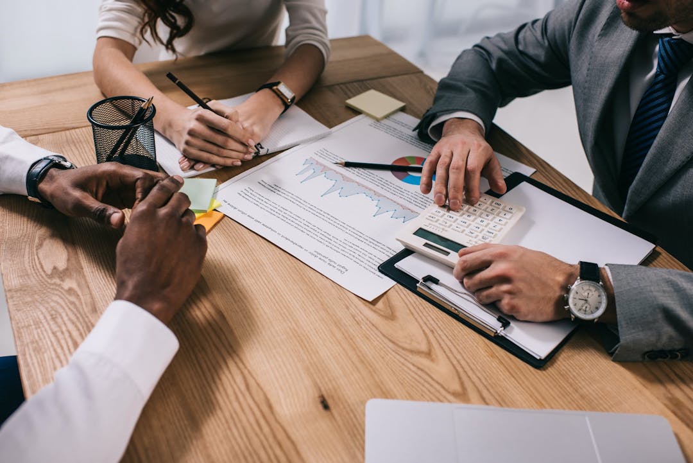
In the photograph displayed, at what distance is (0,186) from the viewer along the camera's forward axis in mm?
824

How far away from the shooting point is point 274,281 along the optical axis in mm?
729

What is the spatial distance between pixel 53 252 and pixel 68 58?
1550 millimetres

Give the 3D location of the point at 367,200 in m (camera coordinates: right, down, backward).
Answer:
(0.04, -0.06, -0.88)

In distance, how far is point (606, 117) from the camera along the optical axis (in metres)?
1.04

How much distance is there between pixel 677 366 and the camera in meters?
0.66

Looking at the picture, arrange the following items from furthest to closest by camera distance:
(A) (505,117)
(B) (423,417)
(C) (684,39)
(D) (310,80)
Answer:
(A) (505,117)
(D) (310,80)
(C) (684,39)
(B) (423,417)

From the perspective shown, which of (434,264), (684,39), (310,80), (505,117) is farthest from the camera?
(505,117)

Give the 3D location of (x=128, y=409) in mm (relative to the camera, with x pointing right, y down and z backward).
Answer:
(-230, 188, -531)

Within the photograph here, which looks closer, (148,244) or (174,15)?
(148,244)

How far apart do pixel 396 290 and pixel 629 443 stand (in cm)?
33

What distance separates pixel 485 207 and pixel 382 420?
1.40ft

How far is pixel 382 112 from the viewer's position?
112cm

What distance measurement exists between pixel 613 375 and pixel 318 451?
0.38 meters

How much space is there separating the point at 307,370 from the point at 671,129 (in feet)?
2.49

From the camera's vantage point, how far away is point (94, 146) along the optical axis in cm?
97

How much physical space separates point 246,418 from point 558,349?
41 centimetres

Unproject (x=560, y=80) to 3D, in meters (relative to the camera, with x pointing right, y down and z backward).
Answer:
(0.53, -0.37, -1.24)

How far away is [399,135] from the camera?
3.50ft

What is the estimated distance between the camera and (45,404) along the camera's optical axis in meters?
0.52

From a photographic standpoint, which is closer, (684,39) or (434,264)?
(434,264)

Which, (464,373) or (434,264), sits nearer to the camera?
(464,373)

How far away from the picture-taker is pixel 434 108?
3.45ft
